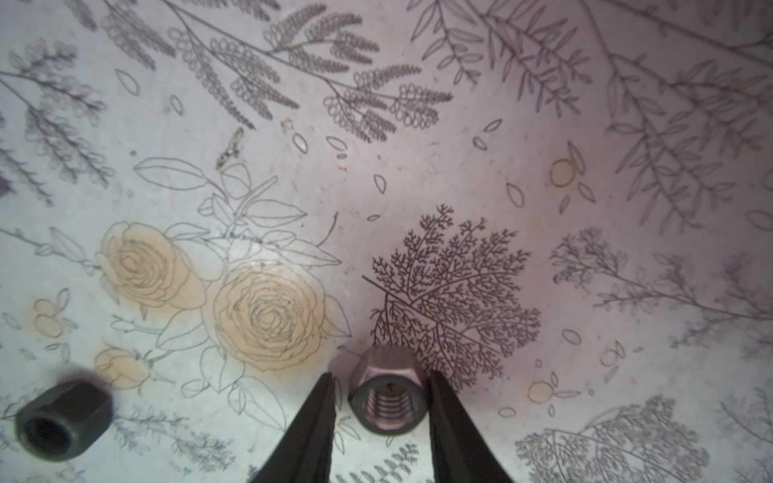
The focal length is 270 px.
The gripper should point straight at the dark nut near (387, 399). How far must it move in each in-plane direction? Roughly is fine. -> Just 1 millimeter right and 2 millimeters down.
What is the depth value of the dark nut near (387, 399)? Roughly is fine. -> Around 95 millimeters.
